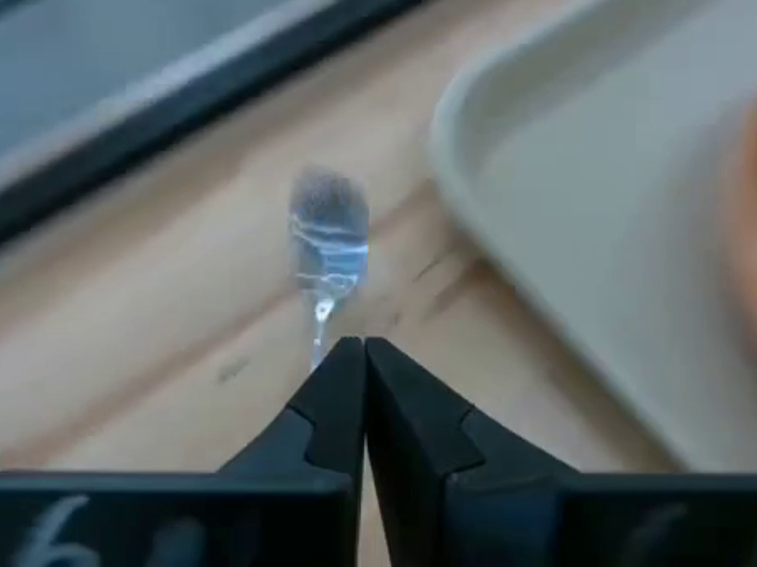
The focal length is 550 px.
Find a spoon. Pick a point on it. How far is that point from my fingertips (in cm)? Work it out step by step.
Where the fingertips would meet: pixel (368, 363), depth: about 11.0 cm
Spoon: pixel (328, 240), depth: about 24.5 cm
Ahead = object depth - fingertip depth = 24.5 - 11.0 = 13.5 cm
Right of the fingertips: about -0.5 cm
Down from the fingertips: about -3.2 cm
Straight-line distance = sqrt(ahead^2 + right^2 + down^2) = sqrt(13.5^2 + (-0.5)^2 + (-3.2)^2) = 13.9 cm
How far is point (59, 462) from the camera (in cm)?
21.4
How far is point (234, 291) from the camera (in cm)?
24.0
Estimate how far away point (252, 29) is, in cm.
27.5
